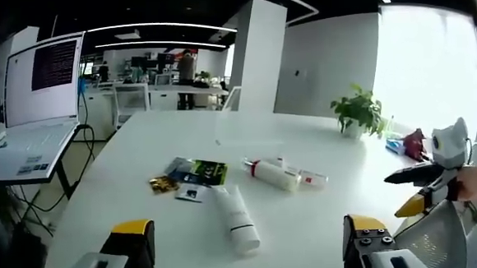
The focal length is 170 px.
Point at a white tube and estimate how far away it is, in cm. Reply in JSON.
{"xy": [240, 225], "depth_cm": 26.1}
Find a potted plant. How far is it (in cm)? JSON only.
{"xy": [358, 111], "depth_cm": 91.5}
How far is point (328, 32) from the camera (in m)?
2.62
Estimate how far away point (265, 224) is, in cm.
30.6
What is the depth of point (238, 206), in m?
0.31
